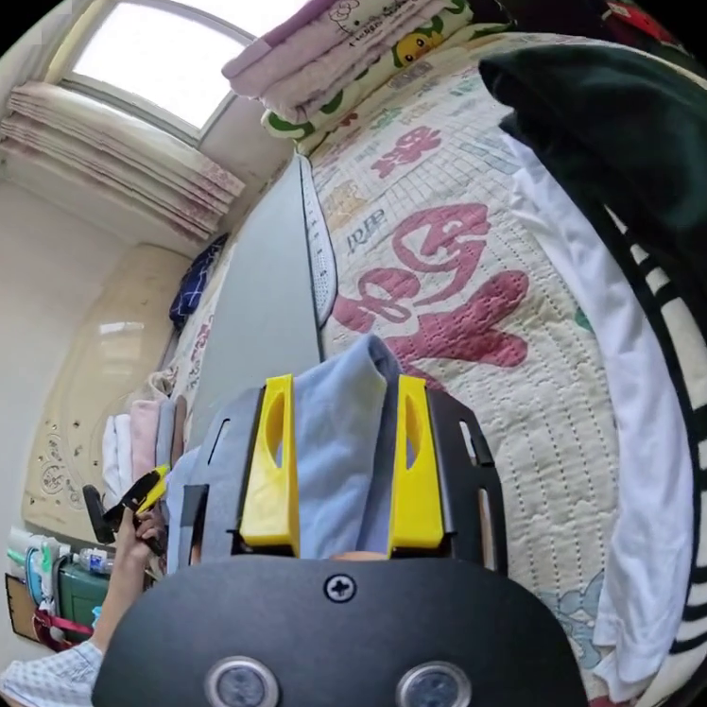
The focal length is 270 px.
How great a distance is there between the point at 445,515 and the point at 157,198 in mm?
2509

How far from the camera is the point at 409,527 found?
0.058 m

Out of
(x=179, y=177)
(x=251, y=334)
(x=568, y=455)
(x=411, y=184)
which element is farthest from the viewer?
(x=179, y=177)

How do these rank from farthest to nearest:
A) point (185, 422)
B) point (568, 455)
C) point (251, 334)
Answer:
point (185, 422)
point (251, 334)
point (568, 455)

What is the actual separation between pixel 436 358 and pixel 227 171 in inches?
83.39

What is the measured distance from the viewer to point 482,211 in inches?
10.62

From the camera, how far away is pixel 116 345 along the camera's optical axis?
143.0cm

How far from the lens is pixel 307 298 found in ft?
1.421

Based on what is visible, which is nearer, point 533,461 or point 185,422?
point 533,461

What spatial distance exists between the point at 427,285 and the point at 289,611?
11.83 inches

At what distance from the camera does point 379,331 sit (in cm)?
31.2

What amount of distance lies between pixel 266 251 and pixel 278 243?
0.081 m

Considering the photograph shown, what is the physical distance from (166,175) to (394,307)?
7.254 ft

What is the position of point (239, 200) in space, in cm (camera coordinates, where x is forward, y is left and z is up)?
(188.1, 90.2, 126.8)

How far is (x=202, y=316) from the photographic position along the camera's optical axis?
3.981ft

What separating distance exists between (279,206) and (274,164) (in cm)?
120.6

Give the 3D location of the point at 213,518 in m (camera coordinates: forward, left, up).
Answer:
(0.056, 0.038, -0.044)

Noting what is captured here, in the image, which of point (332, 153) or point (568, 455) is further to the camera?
point (332, 153)

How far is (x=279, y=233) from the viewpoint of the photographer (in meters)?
0.738

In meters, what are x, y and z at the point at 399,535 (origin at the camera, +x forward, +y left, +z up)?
(0.056, -0.012, -0.045)

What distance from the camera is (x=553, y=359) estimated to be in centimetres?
17.4

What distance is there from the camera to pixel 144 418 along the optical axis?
0.719 m

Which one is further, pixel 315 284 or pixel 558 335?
pixel 315 284
